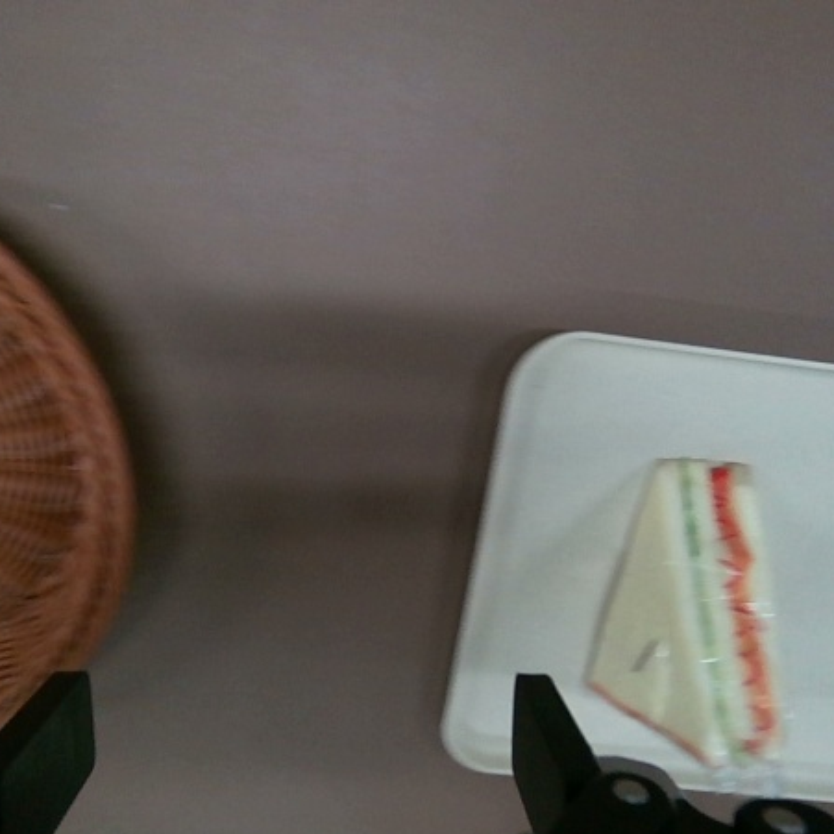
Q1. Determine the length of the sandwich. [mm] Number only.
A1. 143

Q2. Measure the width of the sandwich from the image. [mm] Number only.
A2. 92

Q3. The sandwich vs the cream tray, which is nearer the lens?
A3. sandwich

